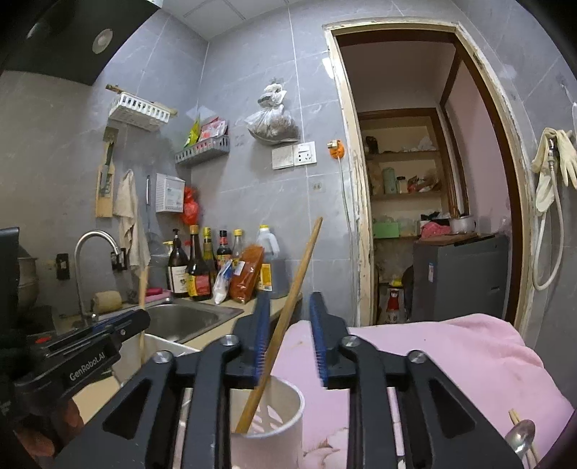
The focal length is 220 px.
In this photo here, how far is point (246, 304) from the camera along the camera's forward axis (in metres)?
0.680

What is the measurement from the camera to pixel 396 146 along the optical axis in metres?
1.792

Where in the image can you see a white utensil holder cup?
(285, 419)

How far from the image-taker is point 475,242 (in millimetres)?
808

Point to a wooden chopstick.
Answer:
(285,325)

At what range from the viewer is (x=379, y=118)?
5.748 ft

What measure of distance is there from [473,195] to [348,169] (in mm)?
1301

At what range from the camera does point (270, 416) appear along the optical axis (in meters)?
0.121

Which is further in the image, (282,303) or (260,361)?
(282,303)

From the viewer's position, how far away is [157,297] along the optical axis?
2.317 feet

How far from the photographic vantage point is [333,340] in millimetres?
82

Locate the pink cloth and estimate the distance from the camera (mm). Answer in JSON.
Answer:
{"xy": [451, 354], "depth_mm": 246}

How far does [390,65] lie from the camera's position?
1.262 meters

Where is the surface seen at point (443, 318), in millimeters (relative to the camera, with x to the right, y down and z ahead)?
(799, 396, 869)

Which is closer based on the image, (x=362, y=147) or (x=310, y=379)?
(x=310, y=379)

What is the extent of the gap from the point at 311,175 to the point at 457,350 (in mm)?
683

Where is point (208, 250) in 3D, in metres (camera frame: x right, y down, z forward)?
(-0.299, 0.039, 0.818)

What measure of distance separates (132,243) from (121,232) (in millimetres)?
64

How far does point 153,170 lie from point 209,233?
1.227 feet

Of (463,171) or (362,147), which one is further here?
(463,171)
